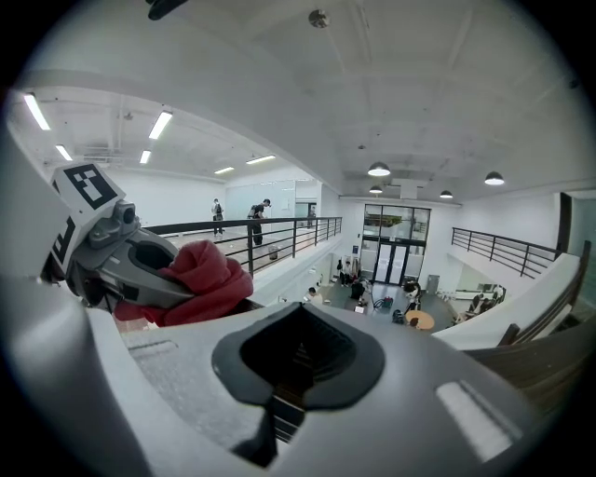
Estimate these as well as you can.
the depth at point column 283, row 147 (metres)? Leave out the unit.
2.00

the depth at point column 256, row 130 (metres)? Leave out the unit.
1.47

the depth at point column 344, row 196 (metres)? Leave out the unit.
6.79

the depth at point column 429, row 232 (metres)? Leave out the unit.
5.63

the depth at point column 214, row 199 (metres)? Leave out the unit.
6.17

